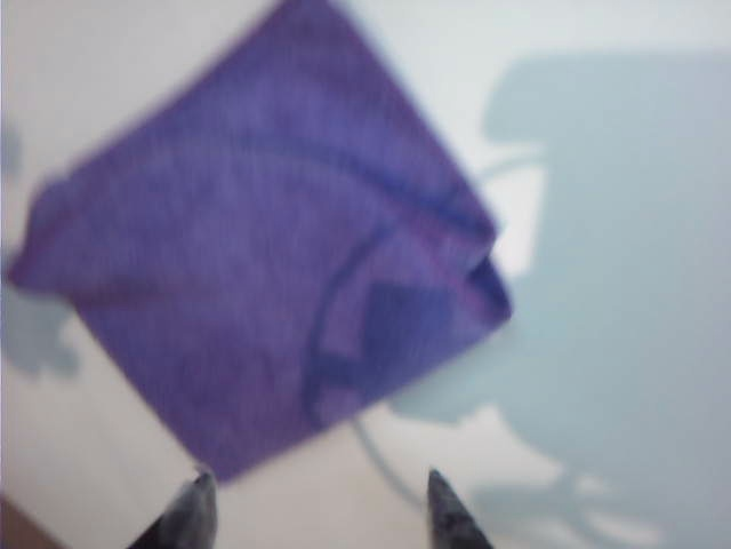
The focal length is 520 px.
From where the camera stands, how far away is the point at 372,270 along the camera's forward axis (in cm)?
19.8

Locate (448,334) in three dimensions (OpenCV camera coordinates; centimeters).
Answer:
(2.8, 2.3, 19.0)

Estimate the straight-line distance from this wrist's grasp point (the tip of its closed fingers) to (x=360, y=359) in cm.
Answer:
10.7

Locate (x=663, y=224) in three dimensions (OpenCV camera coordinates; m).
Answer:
(0.098, -0.016, 0.176)

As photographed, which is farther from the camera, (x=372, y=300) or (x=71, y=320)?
(x=71, y=320)

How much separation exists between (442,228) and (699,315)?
9.1 centimetres

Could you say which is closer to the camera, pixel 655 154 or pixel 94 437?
pixel 655 154

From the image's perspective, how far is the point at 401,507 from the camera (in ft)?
0.709

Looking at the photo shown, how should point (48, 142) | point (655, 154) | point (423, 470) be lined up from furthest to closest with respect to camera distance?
point (48, 142) > point (423, 470) > point (655, 154)

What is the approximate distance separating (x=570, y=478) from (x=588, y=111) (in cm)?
13.3

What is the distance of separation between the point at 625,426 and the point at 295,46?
189mm

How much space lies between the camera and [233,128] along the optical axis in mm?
213

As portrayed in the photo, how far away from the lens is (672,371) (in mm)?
180

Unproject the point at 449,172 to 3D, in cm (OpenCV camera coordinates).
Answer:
(2.9, -3.8, 19.4)

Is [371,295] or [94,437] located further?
[94,437]

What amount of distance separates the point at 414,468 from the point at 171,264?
5.18 inches

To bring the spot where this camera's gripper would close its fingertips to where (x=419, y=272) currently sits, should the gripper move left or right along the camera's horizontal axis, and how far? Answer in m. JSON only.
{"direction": "right", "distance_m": 0.027}

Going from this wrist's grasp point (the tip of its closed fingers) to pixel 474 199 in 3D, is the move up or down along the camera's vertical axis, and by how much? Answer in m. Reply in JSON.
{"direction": "up", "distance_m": 0.064}

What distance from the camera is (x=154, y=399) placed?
23.6cm

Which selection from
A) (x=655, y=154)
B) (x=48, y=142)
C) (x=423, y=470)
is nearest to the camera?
(x=655, y=154)

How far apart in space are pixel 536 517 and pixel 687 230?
0.119 meters

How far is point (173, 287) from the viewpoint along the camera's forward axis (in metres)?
0.222

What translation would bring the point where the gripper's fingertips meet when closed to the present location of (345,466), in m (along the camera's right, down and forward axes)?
(-0.002, 0.045, 0.126)

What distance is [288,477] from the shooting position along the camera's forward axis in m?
0.230

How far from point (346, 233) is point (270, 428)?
8.9cm

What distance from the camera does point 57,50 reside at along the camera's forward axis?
0.243m

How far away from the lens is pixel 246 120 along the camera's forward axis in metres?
0.212
